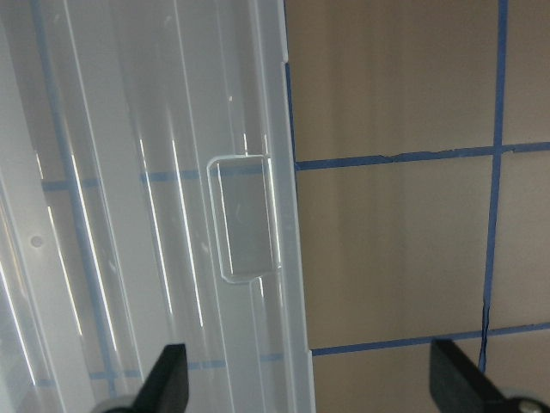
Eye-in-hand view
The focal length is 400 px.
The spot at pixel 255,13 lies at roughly 40.1 centimetres from the camera.
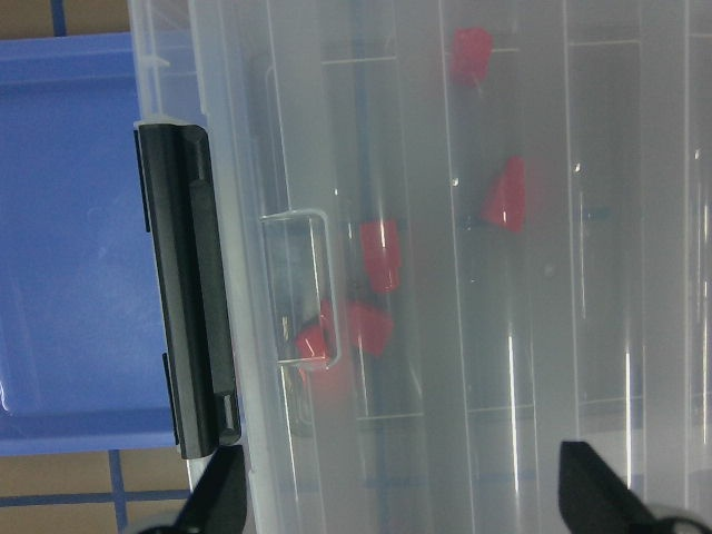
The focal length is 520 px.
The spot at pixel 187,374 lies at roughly 26.9 centimetres from the camera.
